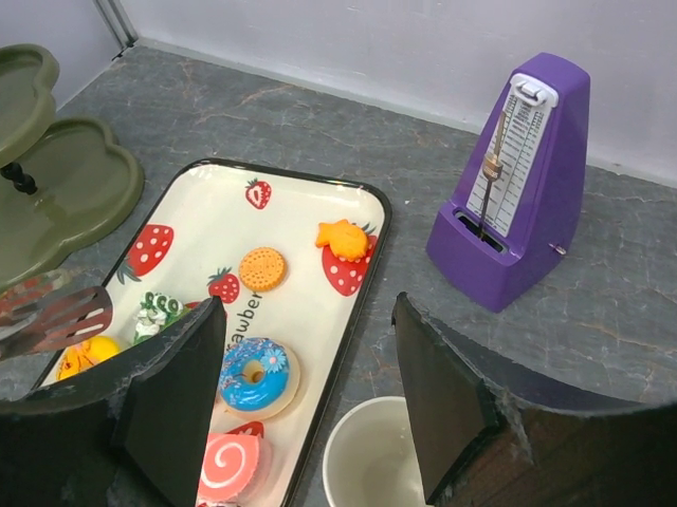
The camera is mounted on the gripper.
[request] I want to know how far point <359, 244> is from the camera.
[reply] Close to 444 millimetres.
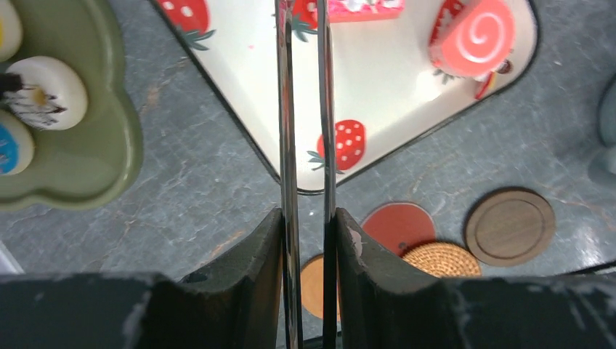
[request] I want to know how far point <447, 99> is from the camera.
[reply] Close to 289 millimetres.
